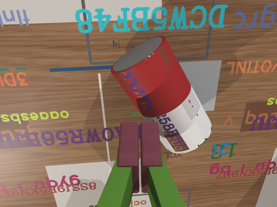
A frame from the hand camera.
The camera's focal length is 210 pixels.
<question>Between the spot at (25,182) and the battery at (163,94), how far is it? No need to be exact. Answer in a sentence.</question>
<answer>A straight line from the battery at (163,94) to the spot at (25,182) would be 0.13 metres long.</answer>
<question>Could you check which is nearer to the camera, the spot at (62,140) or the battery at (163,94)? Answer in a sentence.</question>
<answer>Between the spot at (62,140) and the battery at (163,94), the lens is nearest to the battery at (163,94).</answer>
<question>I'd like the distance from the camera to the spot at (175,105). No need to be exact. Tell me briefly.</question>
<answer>The depth of the spot at (175,105) is 0.11 metres.</answer>
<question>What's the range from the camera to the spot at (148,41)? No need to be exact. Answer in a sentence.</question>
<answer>The spot at (148,41) has a depth from the camera of 0.12 metres.</answer>
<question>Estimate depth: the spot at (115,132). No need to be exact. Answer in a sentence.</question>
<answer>The camera is separated from the spot at (115,132) by 0.15 metres.</answer>
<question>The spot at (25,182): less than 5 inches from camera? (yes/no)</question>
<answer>no</answer>
